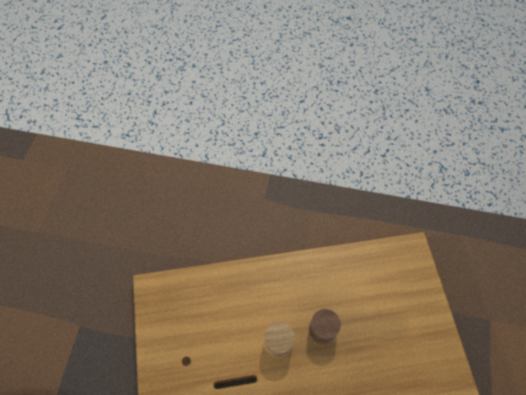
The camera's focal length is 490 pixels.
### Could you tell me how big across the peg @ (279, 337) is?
1.9 cm

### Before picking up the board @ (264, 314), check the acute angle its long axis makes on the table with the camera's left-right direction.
9 deg

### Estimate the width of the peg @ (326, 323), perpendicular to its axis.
1.9 cm

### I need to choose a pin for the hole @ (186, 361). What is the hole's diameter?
0.6 cm

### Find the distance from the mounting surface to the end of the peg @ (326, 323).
1.7 cm

